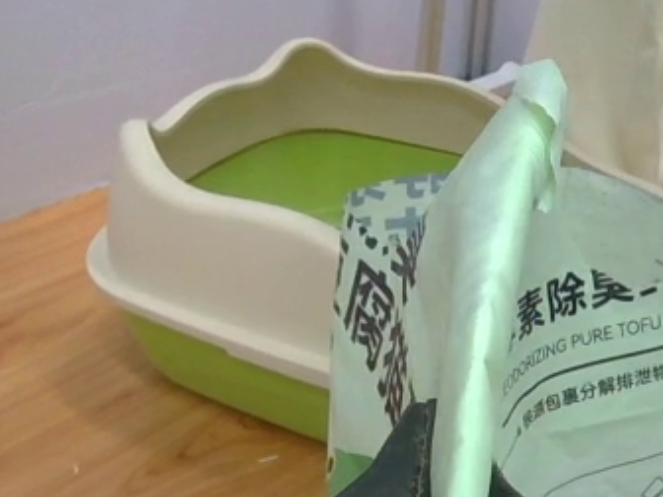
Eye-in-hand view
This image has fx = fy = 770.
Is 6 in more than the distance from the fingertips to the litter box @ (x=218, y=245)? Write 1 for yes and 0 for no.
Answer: 0
